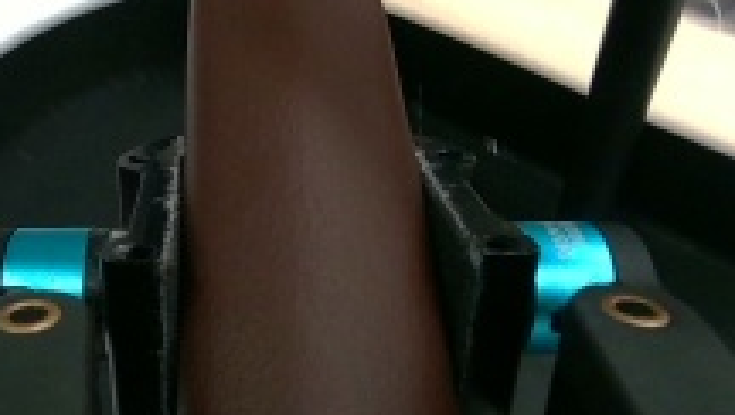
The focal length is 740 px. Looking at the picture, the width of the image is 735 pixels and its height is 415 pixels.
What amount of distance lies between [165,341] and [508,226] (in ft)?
0.140

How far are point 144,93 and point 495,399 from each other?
0.171 metres

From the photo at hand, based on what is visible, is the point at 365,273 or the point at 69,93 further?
the point at 69,93

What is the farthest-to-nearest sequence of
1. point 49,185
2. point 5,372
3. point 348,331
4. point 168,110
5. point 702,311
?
point 168,110 → point 49,185 → point 702,311 → point 348,331 → point 5,372

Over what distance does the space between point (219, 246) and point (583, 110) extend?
0.105 m

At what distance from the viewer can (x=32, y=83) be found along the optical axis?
0.213 metres

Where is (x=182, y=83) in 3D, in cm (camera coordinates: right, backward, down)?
(-5.9, -23.3, -4.0)

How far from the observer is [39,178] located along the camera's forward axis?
0.672 ft

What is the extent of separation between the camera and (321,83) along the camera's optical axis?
0.104m

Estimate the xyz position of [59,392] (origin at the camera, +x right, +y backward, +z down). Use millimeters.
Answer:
(-27, -61, 16)

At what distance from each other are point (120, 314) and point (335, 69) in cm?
4.7

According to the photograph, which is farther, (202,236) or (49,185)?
(49,185)

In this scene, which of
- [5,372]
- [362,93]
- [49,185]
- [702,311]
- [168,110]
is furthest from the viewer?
[168,110]

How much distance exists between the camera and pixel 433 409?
3.35 inches

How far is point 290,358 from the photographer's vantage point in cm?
8.2

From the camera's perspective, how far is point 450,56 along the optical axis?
195mm

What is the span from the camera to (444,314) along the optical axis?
0.312 ft

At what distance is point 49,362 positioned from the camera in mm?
64

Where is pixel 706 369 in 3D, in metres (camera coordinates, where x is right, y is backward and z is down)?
(0.030, -0.073, 0.015)

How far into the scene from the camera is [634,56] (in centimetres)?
15.2

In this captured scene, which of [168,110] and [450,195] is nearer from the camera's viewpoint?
[450,195]

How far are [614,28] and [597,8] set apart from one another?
124mm

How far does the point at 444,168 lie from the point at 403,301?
0.026 m
